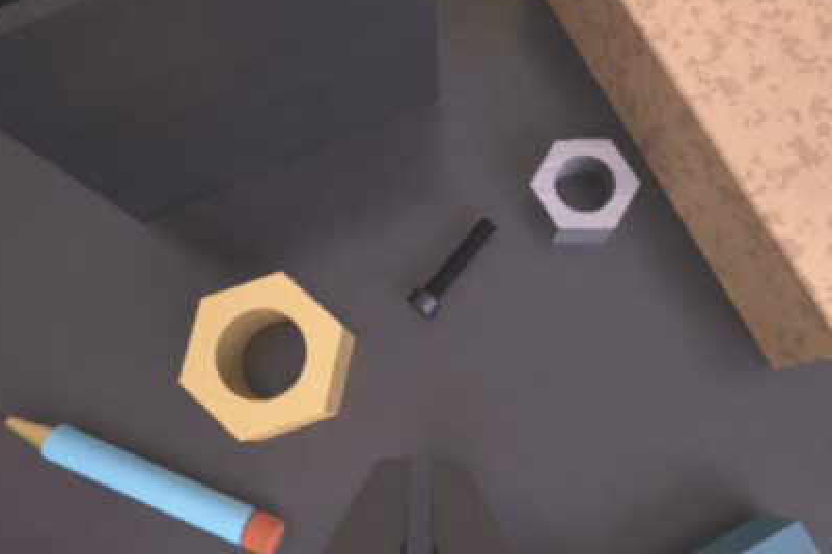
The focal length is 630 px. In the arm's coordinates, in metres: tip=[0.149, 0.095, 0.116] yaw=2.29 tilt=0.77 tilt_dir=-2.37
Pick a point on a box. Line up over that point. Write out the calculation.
Box: at (779, 96)
Where the gripper would land if lowered straight down: (433, 455)
Gap right in the picture ≈ 0.083 m
Gap up in the picture ≈ 0.088 m
Picture right, in the arm's axes = (cos(yaw), sin(yaw)) = (cos(2.29), sin(2.29)) = (-0.659, 0.752)
Picture up, in the arm's axes = (-sin(yaw), cos(yaw)) = (-0.752, -0.659)
Move = gap right * picture right + gap up * picture up = 0.083 * (-0.659, 0.752) + 0.088 * (-0.752, -0.659) = (-0.121, 0.004) m
Target = tip + move = (0.149, 0.095) + (-0.121, 0.004) = (0.028, 0.099) m
Length of the move = sqrt((-0.121)^2 + 0.004^2) = 0.121 m
Lined up already (within 0.02 m)? 0.121 >= 0.02, so no
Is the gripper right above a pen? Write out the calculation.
Pen: at (152, 484)
Where the gripper would land if lowered straight down: (433, 455)
Gap right in the picture ≈ -0.075 m
Gap up in the picture ≈ -0.009 m
Picture right, in the arm's axes = (cos(yaw), sin(yaw)) = (cos(2.29), sin(2.29)) = (-0.659, 0.752)
Picture up, in the arm's axes = (-sin(yaw), cos(yaw)) = (-0.752, -0.659)
Move = gap right * picture right + gap up * picture up = -0.075 * (-0.659, 0.752) + (-0.009) * (-0.752, -0.659) = (0.056, -0.050) m
Target = tip + move = (0.149, 0.095) + (0.056, -0.050) = (0.205, 0.045) m
Length of the move = sqrt(0.056^2 + (-0.050)^2) = 0.075 m
Lined up (within 0.02 m)? 0.075 >= 0.02, so no
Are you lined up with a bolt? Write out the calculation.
Bolt: at (451, 270)
Where the gripper would land if lowered straight down: (433, 455)
Gap right in the picture ≈ 0.004 m
Gap up in the picture ≈ 0.051 m
Picture right, in the arm's axes = (cos(yaw), sin(yaw)) = (cos(2.29), sin(2.29)) = (-0.659, 0.752)
Picture up, in the arm's axes = (-sin(yaw), cos(yaw)) = (-0.752, -0.659)
Move = gap right * picture right + gap up * picture up = 0.004 * (-0.659, 0.752) + 0.051 * (-0.752, -0.659) = (-0.041, -0.031) m
Target = tip + move = (0.149, 0.095) + (-0.041, -0.031) = (0.108, 0.064) m
Length of the move = sqrt((-0.041)^2 + (-0.031)^2) = 0.051 m
Lined up (within 0.02 m)? 0.051 >= 0.02, so no
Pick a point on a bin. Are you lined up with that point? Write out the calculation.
Bin: at (169, 34)
Where the gripper would land if lowered straight down: (433, 455)
Gap right in the picture ≈ -0.052 m
Gap up in the picture ≈ 0.083 m
Picture right, in the arm's axes = (cos(yaw), sin(yaw)) = (cos(2.29), sin(2.29)) = (-0.659, 0.752)
Picture up, in the arm's axes = (-sin(yaw), cos(yaw)) = (-0.752, -0.659)
Move = gap right * picture right + gap up * picture up = -0.052 * (-0.659, 0.752) + 0.083 * (-0.752, -0.659) = (-0.028, -0.094) m
Target = tip + move = (0.149, 0.095) + (-0.028, -0.094) = (0.121, 0.001) m
Length of the move = sqrt((-0.028)^2 + (-0.094)^2) = 0.098 m
Lined up (within 0.02 m)? 0.098 >= 0.02, so no
